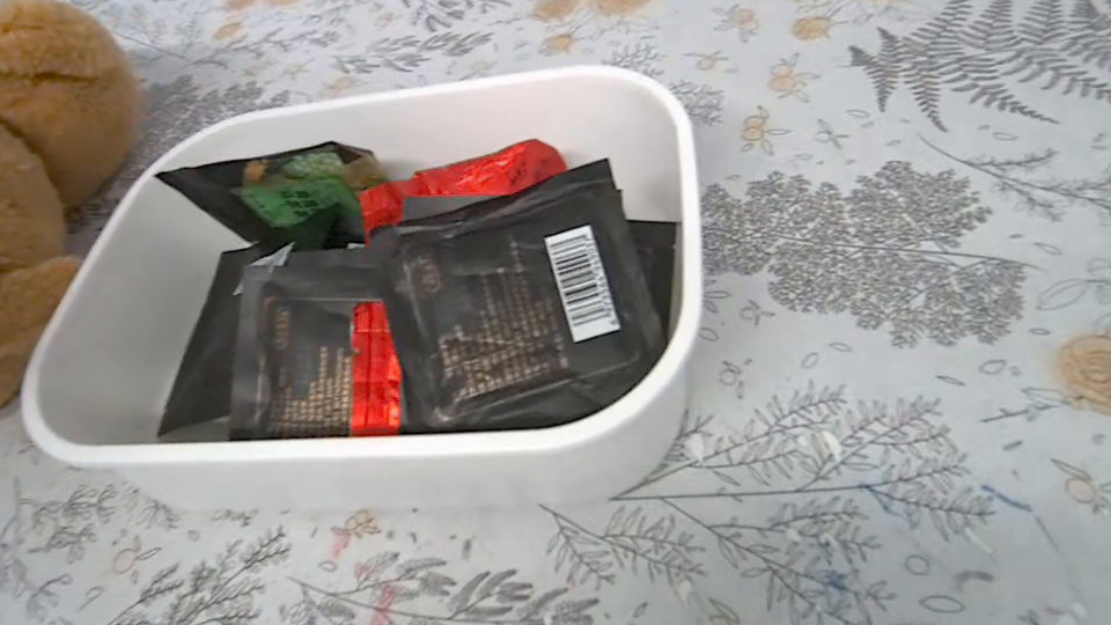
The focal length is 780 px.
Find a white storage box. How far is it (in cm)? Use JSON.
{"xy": [103, 365], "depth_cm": 30.9}
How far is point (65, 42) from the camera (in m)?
0.39
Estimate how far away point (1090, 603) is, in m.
0.22
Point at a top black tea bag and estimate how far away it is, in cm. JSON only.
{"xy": [520, 311], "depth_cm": 25.9}
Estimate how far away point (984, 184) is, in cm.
31.8
